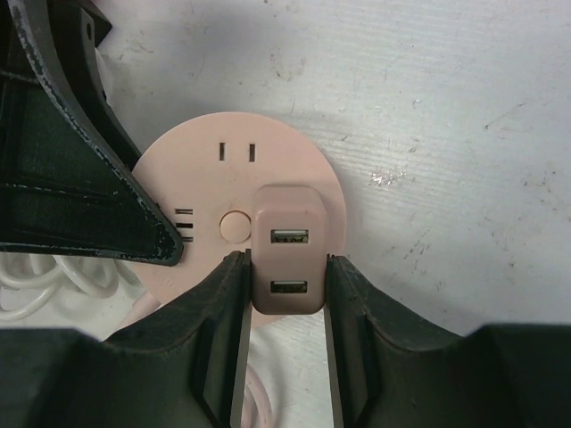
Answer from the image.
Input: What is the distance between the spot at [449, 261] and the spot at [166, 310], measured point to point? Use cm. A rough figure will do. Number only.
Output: 15
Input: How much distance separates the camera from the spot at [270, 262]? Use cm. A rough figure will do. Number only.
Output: 14
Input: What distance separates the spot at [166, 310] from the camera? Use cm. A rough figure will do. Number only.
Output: 9
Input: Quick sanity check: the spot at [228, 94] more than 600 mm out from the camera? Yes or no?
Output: No.
